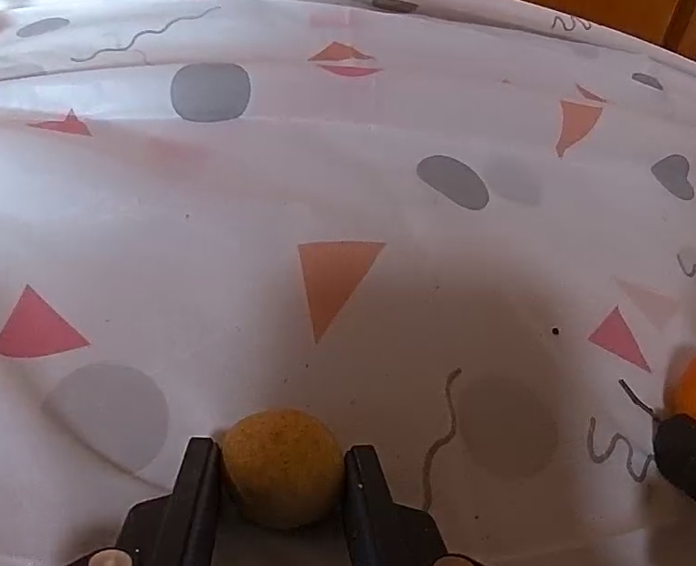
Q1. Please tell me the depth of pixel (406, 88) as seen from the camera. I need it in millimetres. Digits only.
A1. 224

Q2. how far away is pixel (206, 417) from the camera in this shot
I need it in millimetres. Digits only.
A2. 122

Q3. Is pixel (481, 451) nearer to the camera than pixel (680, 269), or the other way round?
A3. pixel (481, 451)

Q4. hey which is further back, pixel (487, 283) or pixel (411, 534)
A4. pixel (487, 283)

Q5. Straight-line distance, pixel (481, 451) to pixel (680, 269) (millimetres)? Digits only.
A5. 143

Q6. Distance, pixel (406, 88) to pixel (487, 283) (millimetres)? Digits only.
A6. 95

